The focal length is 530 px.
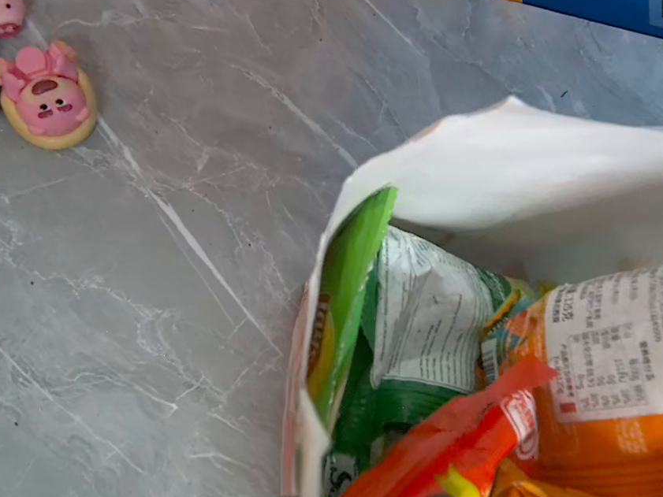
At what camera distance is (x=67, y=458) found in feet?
1.03

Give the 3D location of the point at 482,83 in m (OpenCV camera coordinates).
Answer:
(0.133, -0.136, 0.453)

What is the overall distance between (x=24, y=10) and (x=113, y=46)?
5.8cm

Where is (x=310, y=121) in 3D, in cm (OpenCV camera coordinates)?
(-1.6, -9.2, 40.6)

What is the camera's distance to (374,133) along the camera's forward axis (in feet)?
1.36

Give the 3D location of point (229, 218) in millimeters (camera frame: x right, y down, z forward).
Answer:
(-70, -20, 371)

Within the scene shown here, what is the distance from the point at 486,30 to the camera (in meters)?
0.47

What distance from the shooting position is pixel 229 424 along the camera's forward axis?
335 millimetres

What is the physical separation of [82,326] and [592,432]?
289 mm

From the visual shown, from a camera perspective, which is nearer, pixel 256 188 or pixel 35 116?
pixel 35 116

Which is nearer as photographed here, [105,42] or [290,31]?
[105,42]

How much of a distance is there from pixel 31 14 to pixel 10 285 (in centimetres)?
18.2

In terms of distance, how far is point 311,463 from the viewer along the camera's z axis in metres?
0.09

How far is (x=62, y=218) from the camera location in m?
0.35

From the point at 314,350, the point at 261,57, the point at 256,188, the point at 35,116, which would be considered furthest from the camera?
the point at 261,57

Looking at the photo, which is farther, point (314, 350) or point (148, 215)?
point (148, 215)

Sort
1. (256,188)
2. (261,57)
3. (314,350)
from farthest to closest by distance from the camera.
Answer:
(261,57), (256,188), (314,350)

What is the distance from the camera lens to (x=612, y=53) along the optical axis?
0.50 m

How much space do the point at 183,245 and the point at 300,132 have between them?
0.385 feet

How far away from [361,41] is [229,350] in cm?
25.7

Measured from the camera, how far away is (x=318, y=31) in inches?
16.96

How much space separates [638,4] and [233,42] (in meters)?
0.41

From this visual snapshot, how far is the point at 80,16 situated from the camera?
38.9cm
